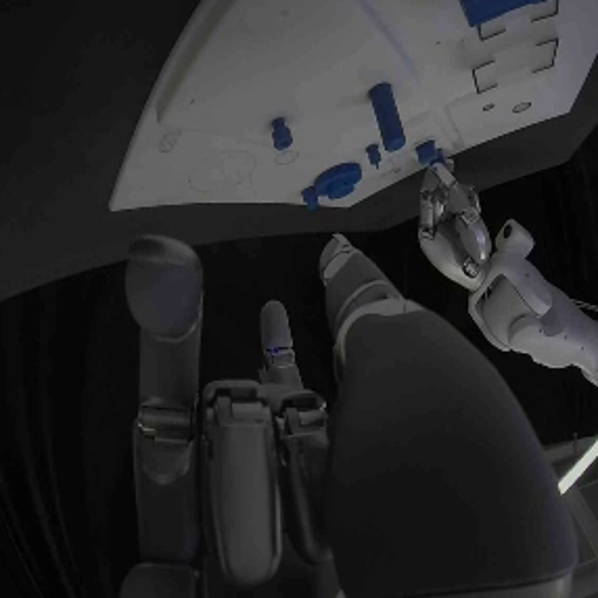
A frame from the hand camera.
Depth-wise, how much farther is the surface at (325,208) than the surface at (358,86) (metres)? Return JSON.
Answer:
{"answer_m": 0.307}
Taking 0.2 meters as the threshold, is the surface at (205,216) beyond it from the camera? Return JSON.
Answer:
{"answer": true}
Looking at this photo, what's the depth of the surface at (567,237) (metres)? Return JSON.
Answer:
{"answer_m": 1.023}
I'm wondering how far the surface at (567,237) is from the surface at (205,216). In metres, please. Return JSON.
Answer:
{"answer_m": 1.640}
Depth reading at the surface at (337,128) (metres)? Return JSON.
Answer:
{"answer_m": 0.223}
